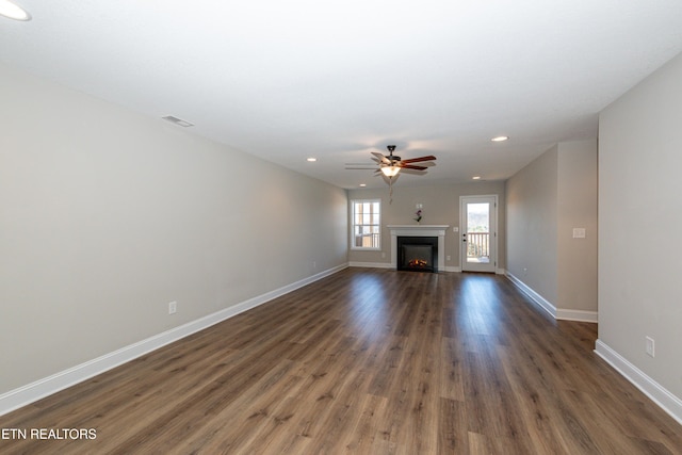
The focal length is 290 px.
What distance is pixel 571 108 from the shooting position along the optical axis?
280 centimetres

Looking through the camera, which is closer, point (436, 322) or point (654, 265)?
point (654, 265)

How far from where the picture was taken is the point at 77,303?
242 cm

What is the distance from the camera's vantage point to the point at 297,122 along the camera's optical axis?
124 inches

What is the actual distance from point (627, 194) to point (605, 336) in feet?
4.58

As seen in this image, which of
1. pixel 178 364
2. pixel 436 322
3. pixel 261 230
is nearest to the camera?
pixel 178 364

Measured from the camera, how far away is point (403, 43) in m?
1.79

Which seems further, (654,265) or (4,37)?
(654,265)

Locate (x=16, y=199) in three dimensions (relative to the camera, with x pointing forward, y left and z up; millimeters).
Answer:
(2074, 2337, 200)

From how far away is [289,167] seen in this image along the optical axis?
555 centimetres

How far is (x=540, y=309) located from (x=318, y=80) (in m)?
4.55

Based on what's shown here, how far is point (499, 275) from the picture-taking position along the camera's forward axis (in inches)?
290

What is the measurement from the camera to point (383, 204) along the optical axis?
340 inches

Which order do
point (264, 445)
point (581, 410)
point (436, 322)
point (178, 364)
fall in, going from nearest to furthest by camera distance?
point (264, 445) → point (581, 410) → point (178, 364) → point (436, 322)

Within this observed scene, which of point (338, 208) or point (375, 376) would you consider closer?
point (375, 376)

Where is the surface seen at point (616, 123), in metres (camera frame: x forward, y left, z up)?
(2.63, -2.52, 0.96)

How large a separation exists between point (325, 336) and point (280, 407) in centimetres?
137

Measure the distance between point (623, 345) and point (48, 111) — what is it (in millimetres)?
5165

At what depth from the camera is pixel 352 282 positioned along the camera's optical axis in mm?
6547

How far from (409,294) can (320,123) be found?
367cm

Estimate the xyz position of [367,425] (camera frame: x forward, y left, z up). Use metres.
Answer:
(1.89, -0.17, -1.30)

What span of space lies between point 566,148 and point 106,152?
5.37m

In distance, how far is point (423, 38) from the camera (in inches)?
68.9
